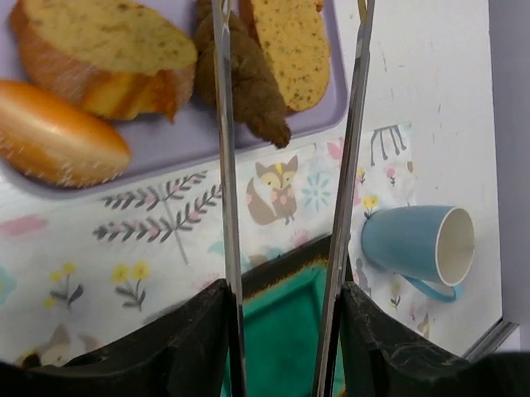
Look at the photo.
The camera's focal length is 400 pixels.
Panning which way, left or right, would be a mistake if you want the blue cup centred in the shot?
a: left
b: right
a
If the photo were mistakenly rotated 180 degrees and then flipped left-to-right, which side of centre would the blue cup be on, left or right?
a: left
b: right
b
If this photo were cropped to just its right half, would most of the floral placemat at <79, 273> survive the crop?
a: no
b: yes
a
